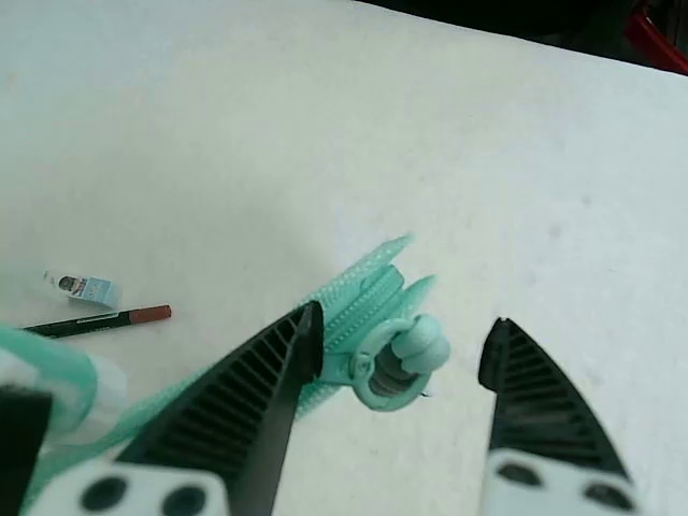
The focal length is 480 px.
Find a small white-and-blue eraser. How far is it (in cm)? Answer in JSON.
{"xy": [82, 288], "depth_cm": 31.0}
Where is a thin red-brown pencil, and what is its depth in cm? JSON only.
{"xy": [102, 318], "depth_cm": 30.7}
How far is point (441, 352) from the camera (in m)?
0.133
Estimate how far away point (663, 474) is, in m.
0.292
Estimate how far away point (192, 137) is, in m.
0.321
